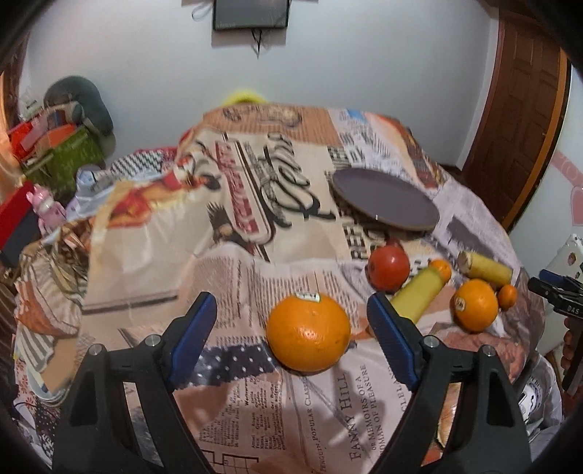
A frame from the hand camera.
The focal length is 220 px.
closer one (pixel (341,323), pixel (161,302)): pixel (341,323)
pixel (106,313) z-depth: 17.8 centimeters
further back: pixel (229,167) or pixel (278,324): pixel (229,167)
pixel (458,156) distance from viewpoint: 176.3 centimeters
pixel (228,303) z-depth: 18.5 centimeters
